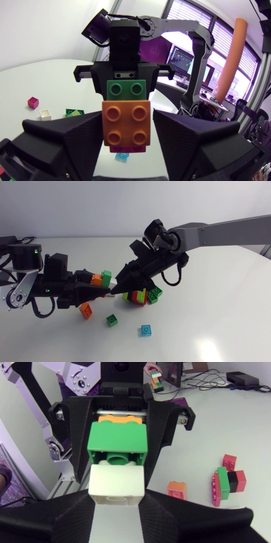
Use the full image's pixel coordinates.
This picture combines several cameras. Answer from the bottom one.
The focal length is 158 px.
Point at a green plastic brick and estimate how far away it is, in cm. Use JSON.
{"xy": [116, 443], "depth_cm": 9.5}
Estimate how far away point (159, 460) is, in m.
0.421
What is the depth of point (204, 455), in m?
0.370
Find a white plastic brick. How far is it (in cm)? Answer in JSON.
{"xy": [116, 483], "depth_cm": 9.6}
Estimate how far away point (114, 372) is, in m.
0.153
